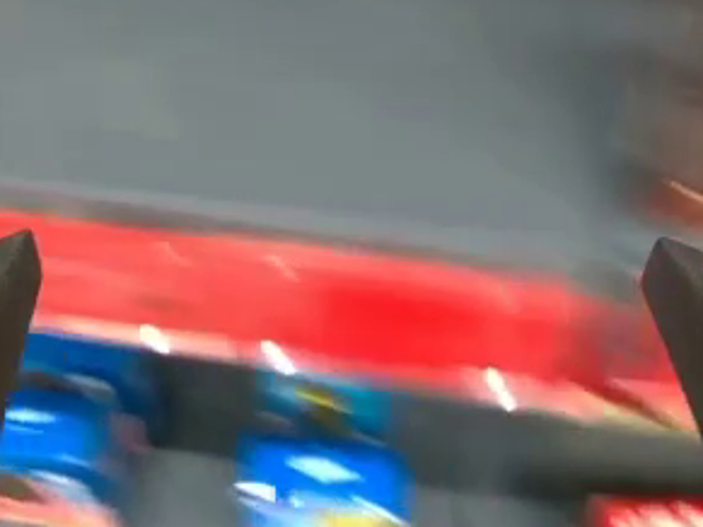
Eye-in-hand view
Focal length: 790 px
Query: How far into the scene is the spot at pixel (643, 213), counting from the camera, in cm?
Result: 28.6 cm.
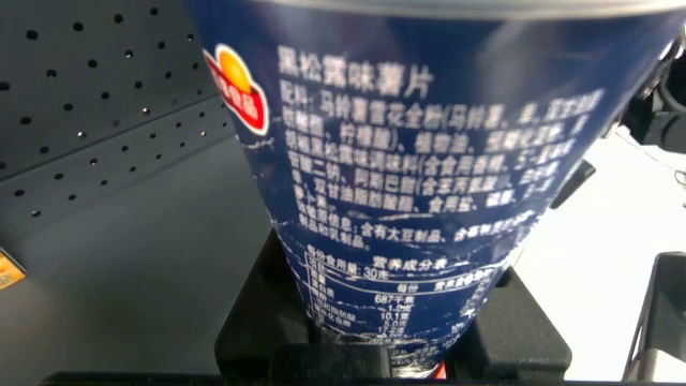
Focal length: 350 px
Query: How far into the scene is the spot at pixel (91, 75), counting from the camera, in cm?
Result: 22.9 cm.
